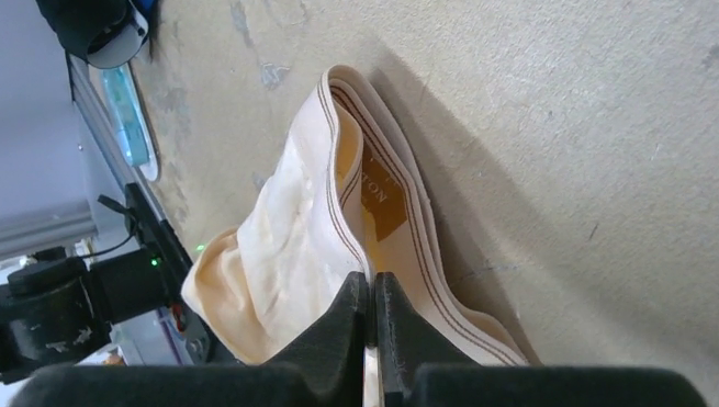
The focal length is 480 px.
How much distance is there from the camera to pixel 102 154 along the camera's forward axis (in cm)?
58.2

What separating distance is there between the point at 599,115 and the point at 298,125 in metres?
0.108

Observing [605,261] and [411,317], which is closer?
[411,317]

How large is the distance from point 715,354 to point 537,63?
0.088 m

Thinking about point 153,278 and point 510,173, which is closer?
point 510,173

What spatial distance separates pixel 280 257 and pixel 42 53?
486 millimetres

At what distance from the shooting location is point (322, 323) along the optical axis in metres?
0.098

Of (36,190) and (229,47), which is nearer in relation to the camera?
(229,47)

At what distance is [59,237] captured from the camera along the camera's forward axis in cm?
74.6

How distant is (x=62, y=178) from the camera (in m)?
0.710

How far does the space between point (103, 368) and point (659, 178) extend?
123 millimetres

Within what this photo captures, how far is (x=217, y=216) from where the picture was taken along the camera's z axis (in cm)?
35.7

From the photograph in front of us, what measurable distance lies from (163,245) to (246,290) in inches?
8.22

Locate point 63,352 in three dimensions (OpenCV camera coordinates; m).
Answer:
(-0.245, 0.124, 0.394)

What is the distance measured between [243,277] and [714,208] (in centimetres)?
24.7

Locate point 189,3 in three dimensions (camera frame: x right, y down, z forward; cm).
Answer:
(-10.1, -11.9, 29.5)

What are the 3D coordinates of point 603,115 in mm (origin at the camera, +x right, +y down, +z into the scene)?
(62, -22, 121)

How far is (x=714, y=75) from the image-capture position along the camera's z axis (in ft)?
0.329

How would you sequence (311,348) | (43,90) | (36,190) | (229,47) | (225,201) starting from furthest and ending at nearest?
(36,190) > (43,90) > (225,201) > (229,47) > (311,348)

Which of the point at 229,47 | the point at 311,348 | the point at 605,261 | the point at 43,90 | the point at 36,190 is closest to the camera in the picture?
the point at 311,348

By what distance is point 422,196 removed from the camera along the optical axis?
0.176 meters

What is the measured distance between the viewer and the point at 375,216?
0.603ft

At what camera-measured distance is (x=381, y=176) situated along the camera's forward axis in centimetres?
18.1
